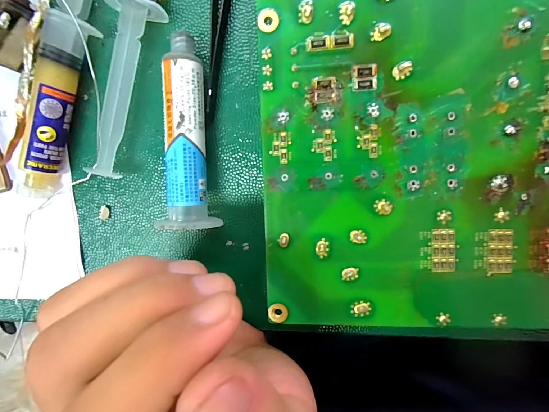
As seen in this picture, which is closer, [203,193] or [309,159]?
[309,159]

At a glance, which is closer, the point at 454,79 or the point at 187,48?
the point at 454,79

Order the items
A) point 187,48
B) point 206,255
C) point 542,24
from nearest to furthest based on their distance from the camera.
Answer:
point 542,24, point 187,48, point 206,255

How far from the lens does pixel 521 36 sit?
8.8 centimetres

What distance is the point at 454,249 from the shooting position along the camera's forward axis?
0.096 m

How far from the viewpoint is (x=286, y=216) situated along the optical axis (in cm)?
10.2

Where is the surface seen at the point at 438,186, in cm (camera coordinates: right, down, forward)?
(5.7, -0.7, 9.5)

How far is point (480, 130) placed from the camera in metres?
0.092

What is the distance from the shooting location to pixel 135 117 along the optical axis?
0.139 metres

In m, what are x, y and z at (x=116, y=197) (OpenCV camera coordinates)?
(-0.086, -0.005, 0.148)

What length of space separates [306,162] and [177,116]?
0.206ft

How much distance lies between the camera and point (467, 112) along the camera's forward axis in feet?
0.303

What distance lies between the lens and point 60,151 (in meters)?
0.141

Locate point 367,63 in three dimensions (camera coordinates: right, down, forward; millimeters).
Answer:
(32, -49, 94)

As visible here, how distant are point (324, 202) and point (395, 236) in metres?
0.028

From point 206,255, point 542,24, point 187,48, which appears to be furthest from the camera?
point 206,255

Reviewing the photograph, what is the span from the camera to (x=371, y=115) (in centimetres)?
9.6

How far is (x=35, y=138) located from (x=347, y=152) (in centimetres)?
14.7

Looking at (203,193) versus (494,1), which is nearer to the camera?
(494,1)

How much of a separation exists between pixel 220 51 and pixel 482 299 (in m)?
0.152

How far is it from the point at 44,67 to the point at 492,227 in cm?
20.0

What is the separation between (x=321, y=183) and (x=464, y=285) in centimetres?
6.3

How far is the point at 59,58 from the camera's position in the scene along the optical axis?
12.8 cm
